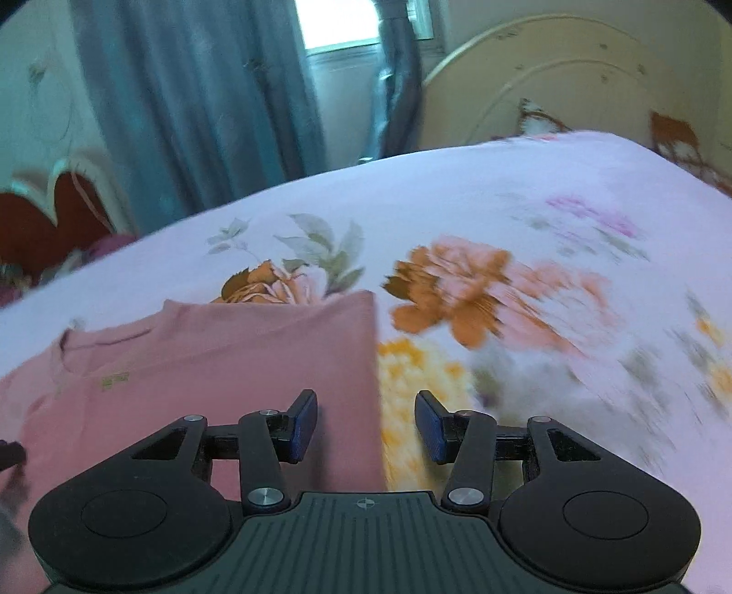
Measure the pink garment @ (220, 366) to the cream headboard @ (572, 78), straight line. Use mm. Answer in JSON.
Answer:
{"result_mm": 1555}
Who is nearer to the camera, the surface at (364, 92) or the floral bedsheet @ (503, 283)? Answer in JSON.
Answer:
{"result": "floral bedsheet @ (503, 283)"}
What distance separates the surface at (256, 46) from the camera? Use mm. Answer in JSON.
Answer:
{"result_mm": 826}
